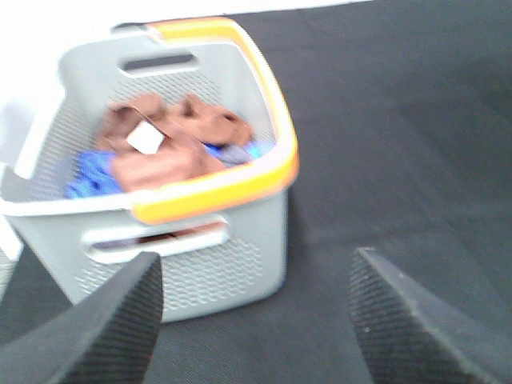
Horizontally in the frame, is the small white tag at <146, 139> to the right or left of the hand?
left

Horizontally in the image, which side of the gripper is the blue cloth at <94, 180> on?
left

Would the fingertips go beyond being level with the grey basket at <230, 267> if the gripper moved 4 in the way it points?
no

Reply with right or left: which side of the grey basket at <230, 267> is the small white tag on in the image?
left

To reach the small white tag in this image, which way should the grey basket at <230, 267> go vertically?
up

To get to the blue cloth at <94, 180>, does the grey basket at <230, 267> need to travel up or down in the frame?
up

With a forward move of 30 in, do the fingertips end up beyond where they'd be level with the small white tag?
yes

